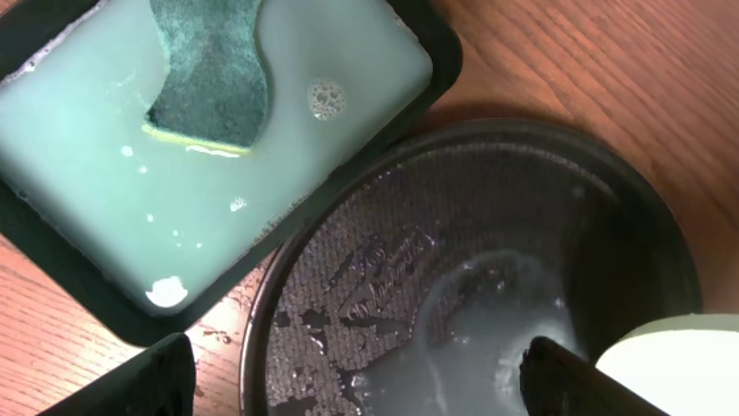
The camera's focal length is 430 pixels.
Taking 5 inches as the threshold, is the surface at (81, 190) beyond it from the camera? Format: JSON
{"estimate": true}
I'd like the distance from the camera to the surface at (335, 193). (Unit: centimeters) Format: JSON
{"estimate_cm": 28.2}
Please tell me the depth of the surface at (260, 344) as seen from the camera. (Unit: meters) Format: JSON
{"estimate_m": 0.292}
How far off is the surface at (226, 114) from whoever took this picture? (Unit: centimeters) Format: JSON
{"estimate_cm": 24.8}
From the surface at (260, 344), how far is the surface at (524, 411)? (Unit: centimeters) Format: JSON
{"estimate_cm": 21.5}
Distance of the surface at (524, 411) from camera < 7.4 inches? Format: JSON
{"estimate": false}
